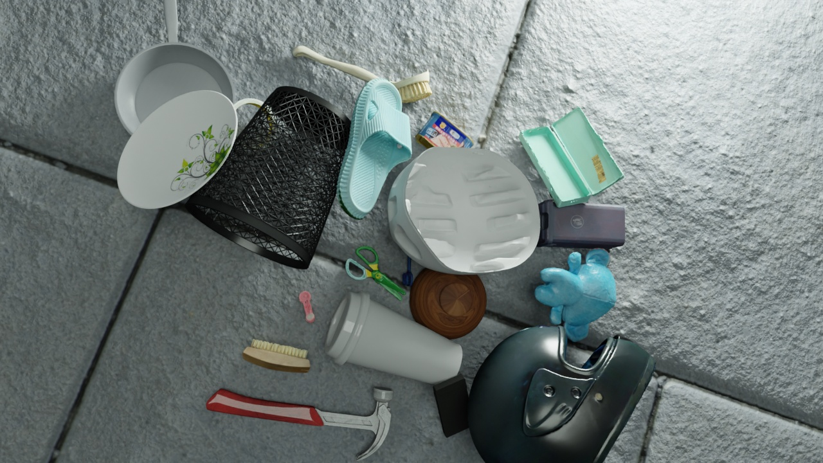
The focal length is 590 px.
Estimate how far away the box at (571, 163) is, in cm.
111.7
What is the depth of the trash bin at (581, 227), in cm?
112.8
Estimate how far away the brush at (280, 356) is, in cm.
102.4
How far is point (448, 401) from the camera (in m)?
1.038
